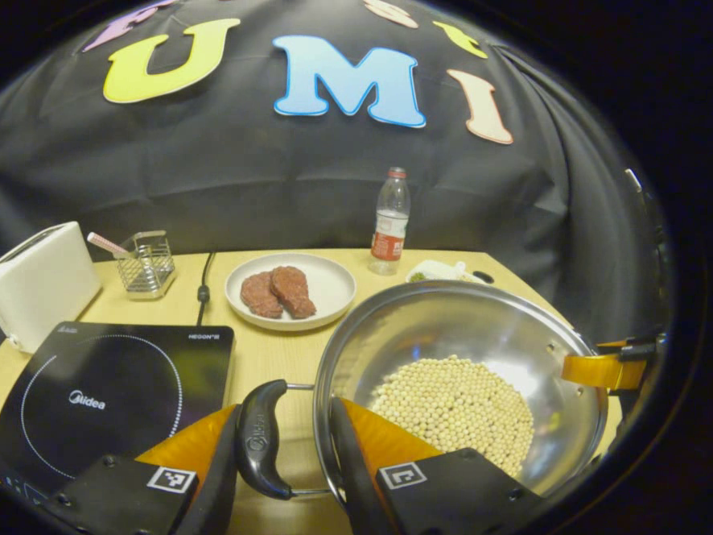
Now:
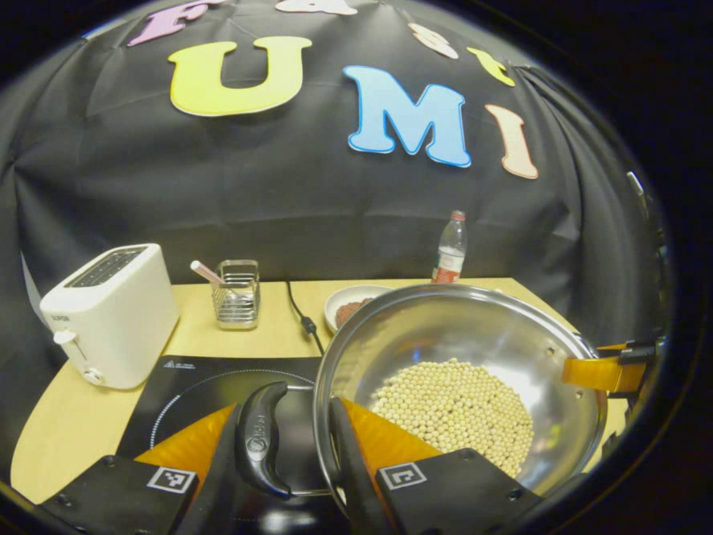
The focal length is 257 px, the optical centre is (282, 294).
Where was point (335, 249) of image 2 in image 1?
[262, 218]
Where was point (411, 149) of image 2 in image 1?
[349, 109]
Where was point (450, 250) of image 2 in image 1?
[389, 212]
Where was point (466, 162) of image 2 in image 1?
[419, 122]
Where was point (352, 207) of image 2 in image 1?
[278, 172]
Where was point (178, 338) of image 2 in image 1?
[94, 309]
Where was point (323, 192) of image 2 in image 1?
[244, 159]
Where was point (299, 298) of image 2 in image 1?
[217, 268]
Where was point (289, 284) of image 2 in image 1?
[213, 255]
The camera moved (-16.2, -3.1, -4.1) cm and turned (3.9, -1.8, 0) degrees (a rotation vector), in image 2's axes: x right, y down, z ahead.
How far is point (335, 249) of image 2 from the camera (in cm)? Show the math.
Same point in image 1: (262, 218)
Lens distortion: too large to triangulate
Depth ~ 62.8 cm
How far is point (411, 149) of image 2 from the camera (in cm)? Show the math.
Same point in image 1: (349, 109)
Lens distortion: too large to triangulate
Depth ~ 49.0 cm
